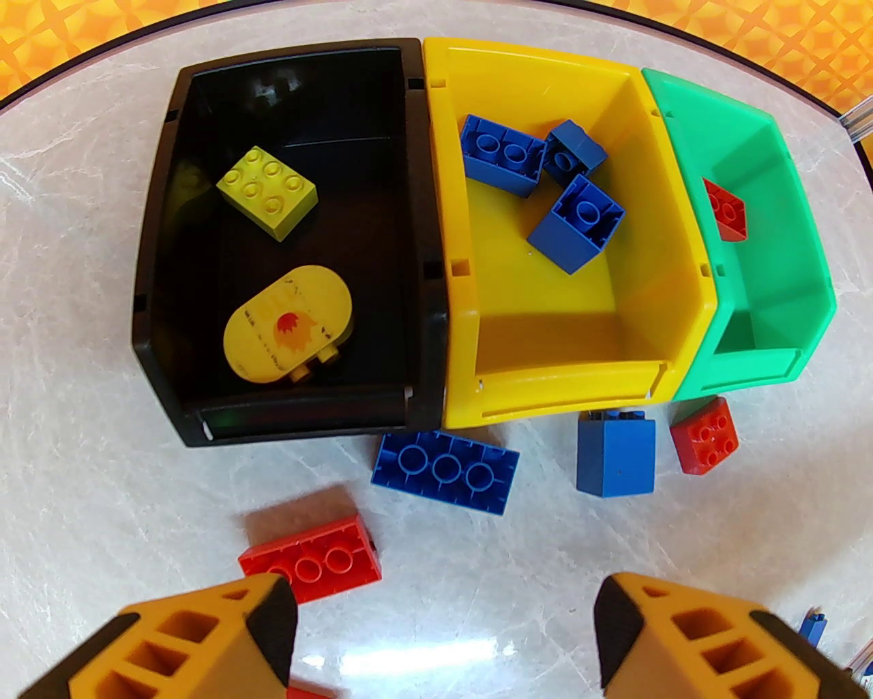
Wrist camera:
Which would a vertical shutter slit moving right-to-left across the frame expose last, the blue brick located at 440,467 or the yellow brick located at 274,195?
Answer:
the yellow brick
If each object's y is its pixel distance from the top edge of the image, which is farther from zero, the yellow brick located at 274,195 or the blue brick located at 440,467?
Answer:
the blue brick
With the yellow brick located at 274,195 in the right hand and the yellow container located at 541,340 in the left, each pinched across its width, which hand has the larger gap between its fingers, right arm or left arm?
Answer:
left arm
